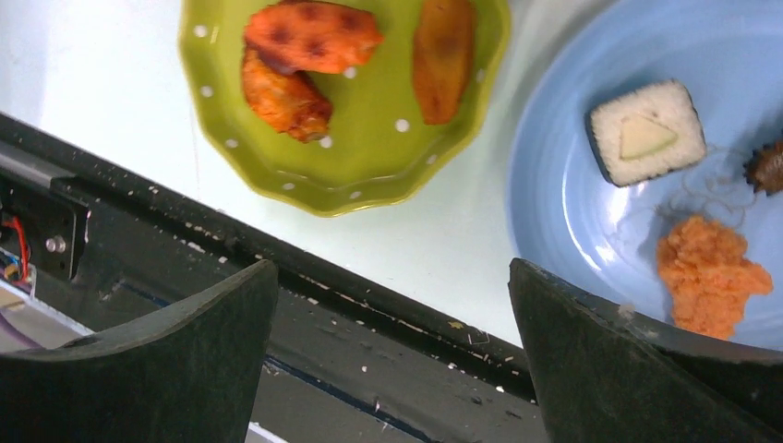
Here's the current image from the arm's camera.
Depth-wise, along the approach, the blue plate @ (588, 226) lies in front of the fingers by 2 inches.
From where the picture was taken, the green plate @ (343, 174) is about 10 inches away.
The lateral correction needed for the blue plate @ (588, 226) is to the right.
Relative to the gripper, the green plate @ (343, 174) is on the left.
